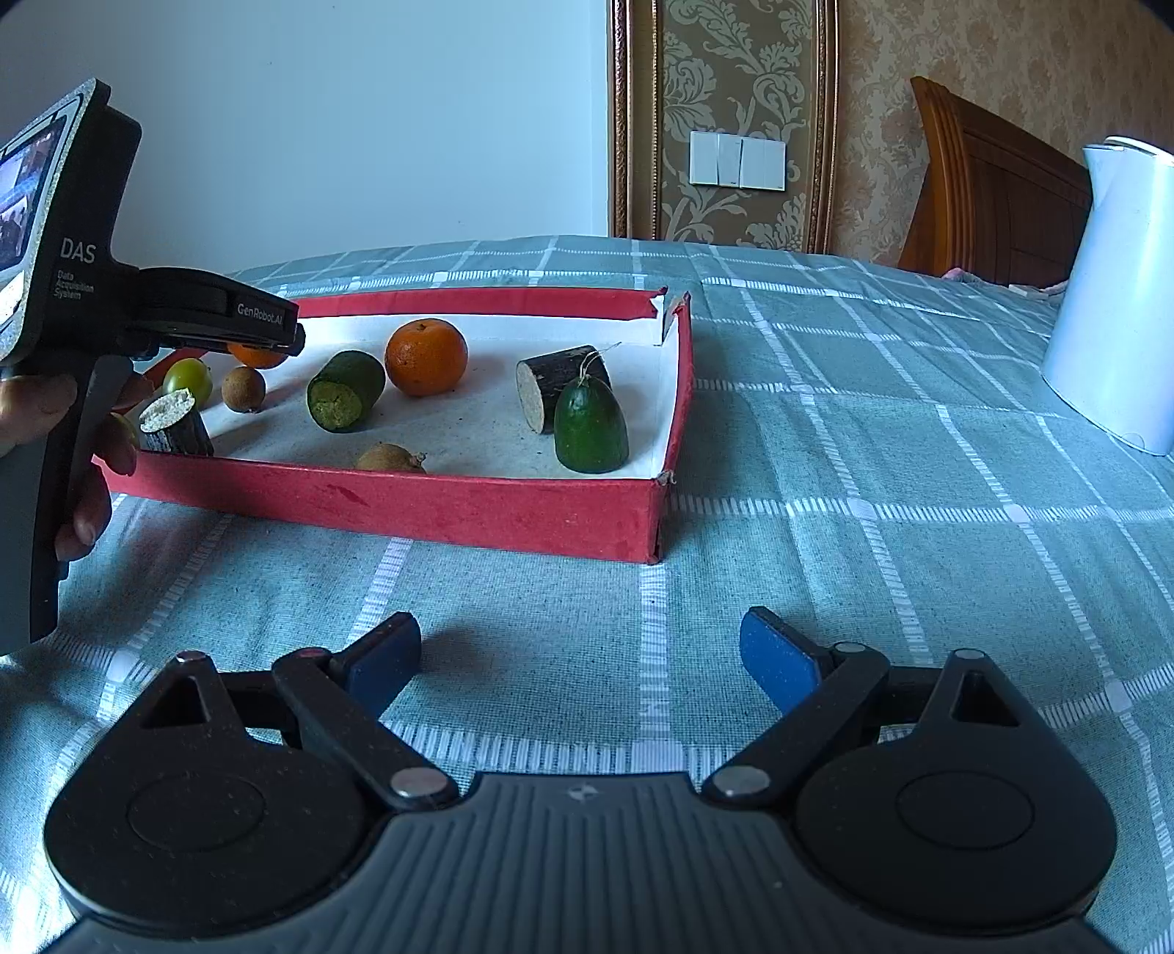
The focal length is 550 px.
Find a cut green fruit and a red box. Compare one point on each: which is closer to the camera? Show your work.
Cut green fruit: pixel (588, 419), depth ≈ 20.8 cm
Red box: pixel (605, 518), depth ≈ 16.9 cm
Compare the depths: 16.9 < 20.8
Answer: red box
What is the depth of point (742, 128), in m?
0.70
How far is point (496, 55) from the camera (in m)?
0.64
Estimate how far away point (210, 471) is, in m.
0.18
